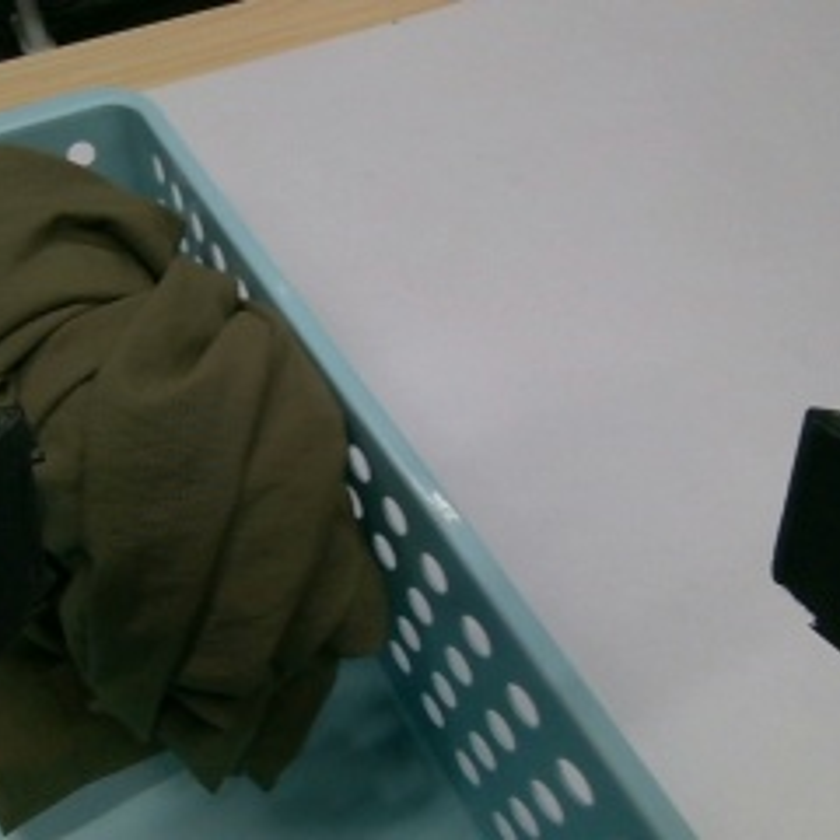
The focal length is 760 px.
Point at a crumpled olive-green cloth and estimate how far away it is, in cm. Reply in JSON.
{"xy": [134, 404], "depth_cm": 12.9}
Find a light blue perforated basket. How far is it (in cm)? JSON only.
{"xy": [449, 593], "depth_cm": 15.0}
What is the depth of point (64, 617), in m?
0.156
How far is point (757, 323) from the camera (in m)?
0.287
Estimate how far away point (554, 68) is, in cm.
38.8
